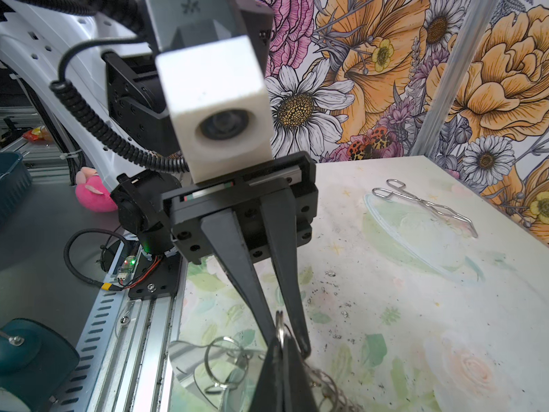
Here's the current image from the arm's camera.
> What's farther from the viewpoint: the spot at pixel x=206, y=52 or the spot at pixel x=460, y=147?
The spot at pixel x=460, y=147 is the more distant one.
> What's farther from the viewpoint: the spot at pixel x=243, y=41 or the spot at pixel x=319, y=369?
The spot at pixel x=319, y=369 is the more distant one.
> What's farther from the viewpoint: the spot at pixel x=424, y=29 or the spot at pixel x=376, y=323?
The spot at pixel x=424, y=29 is the more distant one.
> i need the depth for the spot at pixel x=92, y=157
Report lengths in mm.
318 millimetres.
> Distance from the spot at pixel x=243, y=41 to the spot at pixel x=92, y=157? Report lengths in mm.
Looks like 337 millimetres.
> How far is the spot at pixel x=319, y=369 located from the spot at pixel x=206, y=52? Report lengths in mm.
Around 328 millimetres, point to point.
